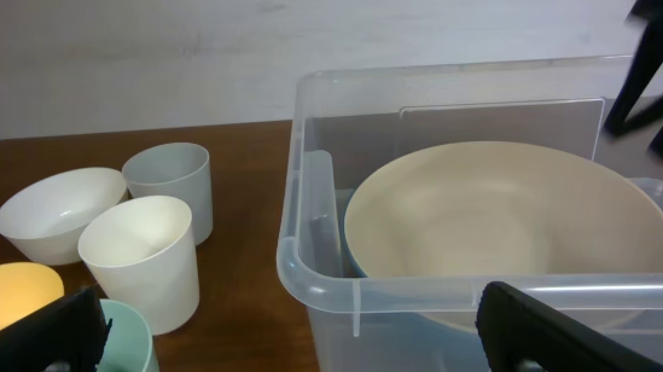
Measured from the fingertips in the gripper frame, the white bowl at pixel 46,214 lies 262mm to the left, 153mm down and 273mm forward.
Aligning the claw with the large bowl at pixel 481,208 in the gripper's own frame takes 161mm to the right and 110mm down.
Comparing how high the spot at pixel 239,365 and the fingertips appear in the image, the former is lower.
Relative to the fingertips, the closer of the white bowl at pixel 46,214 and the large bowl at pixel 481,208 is the large bowl.
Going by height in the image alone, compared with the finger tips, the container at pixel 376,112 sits higher.
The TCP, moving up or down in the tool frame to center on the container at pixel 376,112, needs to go 44mm down.
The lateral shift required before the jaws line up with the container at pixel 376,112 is 74mm to the right.
